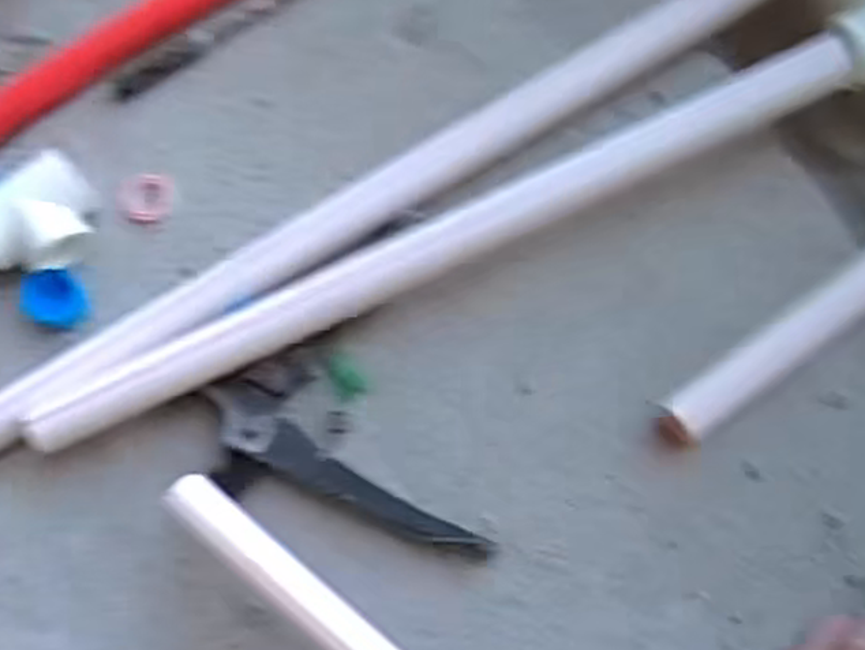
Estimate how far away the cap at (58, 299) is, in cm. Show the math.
Endpoints: (19, 301), (88, 301)
Real size: about 3.7 cm
Apparent size = 88 - 19 = 69 px
Focal length: about 1010 px
Depth = focal length * real size / apparent size = 1010 * 3.7 / 69 = 54.2 cm
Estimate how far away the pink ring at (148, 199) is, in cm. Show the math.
Endpoints: (118, 198), (176, 198)
Real size: about 3.1 cm
Apparent size = 176 - 118 = 58 px
Depth = focal length * real size / apparent size = 1010 * 3.1 / 58 = 54.0 cm
